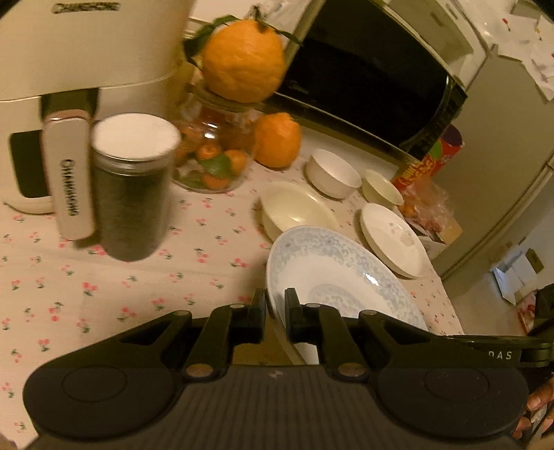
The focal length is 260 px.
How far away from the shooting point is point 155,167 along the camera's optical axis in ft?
0.517

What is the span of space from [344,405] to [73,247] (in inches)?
9.92

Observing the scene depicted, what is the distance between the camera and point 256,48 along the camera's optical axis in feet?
0.650

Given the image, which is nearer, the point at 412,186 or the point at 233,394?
the point at 233,394

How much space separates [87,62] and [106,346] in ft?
0.621

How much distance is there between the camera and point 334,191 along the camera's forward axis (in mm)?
432

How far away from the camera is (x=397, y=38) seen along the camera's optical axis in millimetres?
315

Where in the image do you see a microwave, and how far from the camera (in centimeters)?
(363, 69), 35.9 centimeters

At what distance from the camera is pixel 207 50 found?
0.666ft

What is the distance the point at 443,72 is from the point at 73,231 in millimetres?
650

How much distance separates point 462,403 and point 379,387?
2.2cm

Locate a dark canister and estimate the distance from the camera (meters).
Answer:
[133, 187], 0.157 meters

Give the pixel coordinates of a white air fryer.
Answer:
(86, 52)

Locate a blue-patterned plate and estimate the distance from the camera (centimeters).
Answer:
(339, 273), 21.8 centimeters

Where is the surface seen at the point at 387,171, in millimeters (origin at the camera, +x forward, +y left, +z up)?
(635, -304, 170)

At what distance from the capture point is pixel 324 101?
403 millimetres

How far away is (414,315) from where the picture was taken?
0.643ft

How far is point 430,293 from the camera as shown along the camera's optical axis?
397mm

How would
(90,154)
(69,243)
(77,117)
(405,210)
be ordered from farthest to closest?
1. (405,210)
2. (69,243)
3. (90,154)
4. (77,117)

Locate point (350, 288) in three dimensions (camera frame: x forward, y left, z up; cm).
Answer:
(21.6, -6.6, -4.7)

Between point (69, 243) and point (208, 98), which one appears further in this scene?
point (208, 98)
